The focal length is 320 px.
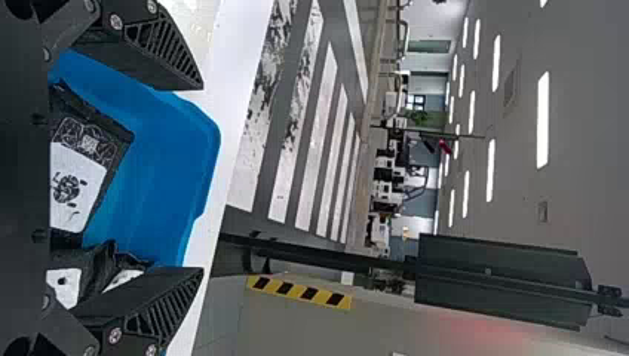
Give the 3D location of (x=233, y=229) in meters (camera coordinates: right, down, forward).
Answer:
(-0.570, 0.350, 2.137)

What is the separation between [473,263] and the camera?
1.468 meters

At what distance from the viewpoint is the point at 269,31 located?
230.5 cm

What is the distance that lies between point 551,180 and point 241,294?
365.2cm

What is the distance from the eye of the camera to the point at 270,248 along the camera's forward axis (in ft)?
5.418

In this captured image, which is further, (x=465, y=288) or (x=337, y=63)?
(x=337, y=63)

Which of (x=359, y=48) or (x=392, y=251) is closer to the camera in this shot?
(x=359, y=48)

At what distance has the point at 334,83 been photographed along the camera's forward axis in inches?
167.82

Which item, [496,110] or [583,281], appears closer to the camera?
[583,281]

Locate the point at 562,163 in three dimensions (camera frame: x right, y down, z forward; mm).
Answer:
(2676, -139, 3510)

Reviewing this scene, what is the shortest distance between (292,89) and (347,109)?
250.0 centimetres

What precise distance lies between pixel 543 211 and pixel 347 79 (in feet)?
10.412

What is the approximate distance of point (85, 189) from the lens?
300mm

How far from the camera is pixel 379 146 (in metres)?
7.229

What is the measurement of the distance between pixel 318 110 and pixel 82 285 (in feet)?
11.381

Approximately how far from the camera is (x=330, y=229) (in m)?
5.012

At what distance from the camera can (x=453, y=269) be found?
1.448 m

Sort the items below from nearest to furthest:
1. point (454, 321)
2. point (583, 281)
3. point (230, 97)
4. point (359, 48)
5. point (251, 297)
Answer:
point (230, 97)
point (583, 281)
point (454, 321)
point (251, 297)
point (359, 48)

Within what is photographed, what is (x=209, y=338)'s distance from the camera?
77.89 inches

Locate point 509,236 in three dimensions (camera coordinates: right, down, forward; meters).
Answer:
(2.875, 0.910, 4.843)

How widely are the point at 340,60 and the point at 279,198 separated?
8.052 feet

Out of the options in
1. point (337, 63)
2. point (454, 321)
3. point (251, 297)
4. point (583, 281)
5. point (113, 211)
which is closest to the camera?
point (113, 211)

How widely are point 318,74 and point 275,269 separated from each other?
6.816 ft
